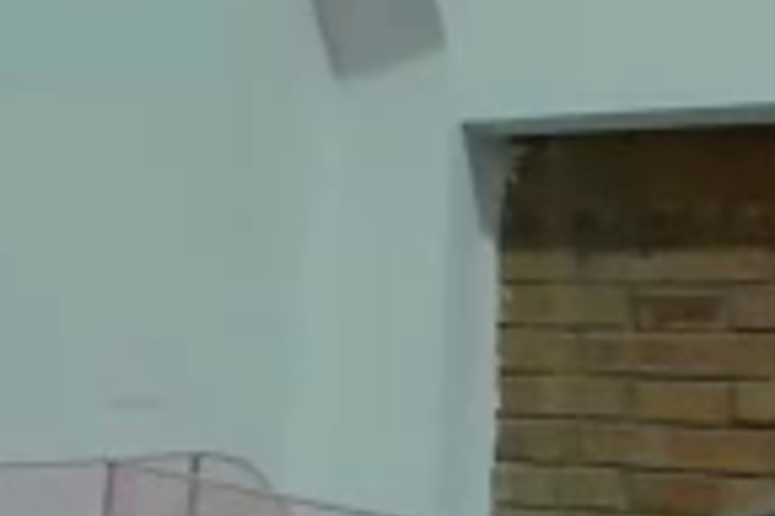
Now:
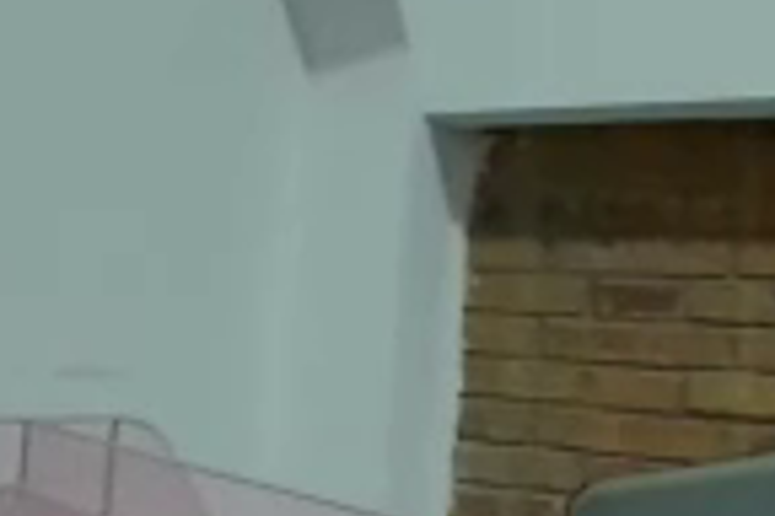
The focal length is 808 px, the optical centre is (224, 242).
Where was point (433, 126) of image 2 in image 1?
[467, 134]
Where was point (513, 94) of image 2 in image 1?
[548, 101]
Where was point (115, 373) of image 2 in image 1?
[169, 403]
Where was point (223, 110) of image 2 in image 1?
[263, 115]
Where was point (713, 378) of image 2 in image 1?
[757, 387]
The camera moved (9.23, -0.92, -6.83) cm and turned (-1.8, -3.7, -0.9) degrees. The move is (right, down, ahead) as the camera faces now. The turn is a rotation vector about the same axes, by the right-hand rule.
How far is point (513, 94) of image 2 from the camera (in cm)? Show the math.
Same point in image 1: (548, 101)
Lens distortion: too large to triangulate
Depth ≈ 90.2 cm
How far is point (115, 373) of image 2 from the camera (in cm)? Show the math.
Same point in image 1: (169, 403)
Lens distortion: small
With the camera's turn undone = (169, 403) rotated by (1.8, 3.7, 0.9) degrees = (219, 376)
Parallax in x = 219 − 115 = 104 px
Pixels from centre = 219 − 224 = -5 px
Depth = (focal length × move right − pixels from centre × move ahead) ÷ parallax = (808 × 9.23 − (-5) × (-6.83)) ÷ 104 = (7457.84 − 34.15) ÷ 104 = 7423.69 ÷ 104 = 71.4 cm
